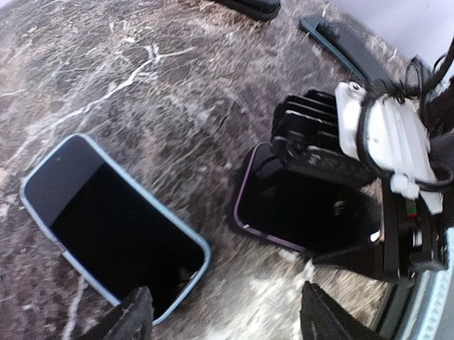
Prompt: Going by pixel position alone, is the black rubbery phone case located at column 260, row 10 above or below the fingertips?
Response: Above

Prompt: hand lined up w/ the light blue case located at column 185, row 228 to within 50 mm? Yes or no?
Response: Yes

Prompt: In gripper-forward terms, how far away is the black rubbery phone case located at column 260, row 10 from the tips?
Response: Around 291 mm

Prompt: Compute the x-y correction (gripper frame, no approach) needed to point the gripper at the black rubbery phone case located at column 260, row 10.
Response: Right: 51 mm, up: 176 mm

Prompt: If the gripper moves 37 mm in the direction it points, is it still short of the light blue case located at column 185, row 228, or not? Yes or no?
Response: Yes

